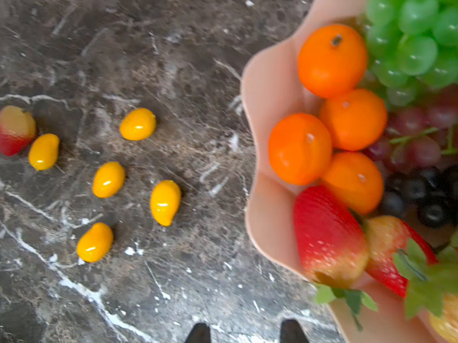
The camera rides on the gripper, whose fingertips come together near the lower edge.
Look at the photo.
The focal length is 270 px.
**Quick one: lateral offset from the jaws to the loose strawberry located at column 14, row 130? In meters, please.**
left: 0.249 meters

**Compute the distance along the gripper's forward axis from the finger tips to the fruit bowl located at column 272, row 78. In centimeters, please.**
about 13.3 centimeters

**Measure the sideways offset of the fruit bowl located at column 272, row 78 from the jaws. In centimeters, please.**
right: 2.1 centimeters

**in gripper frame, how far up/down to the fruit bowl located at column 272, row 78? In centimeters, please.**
up: 6.2 centimeters

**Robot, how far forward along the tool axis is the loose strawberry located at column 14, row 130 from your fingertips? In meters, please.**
about 0.229 meters

